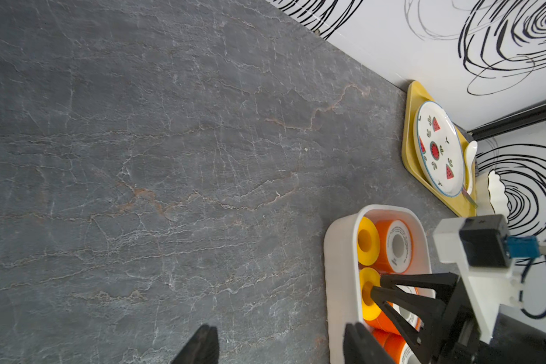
end effector to the yellow tape spool at column 367, row 233 axial ... 20.7 cm
required lateral move for the yellow tape spool at column 367, row 233 ... right
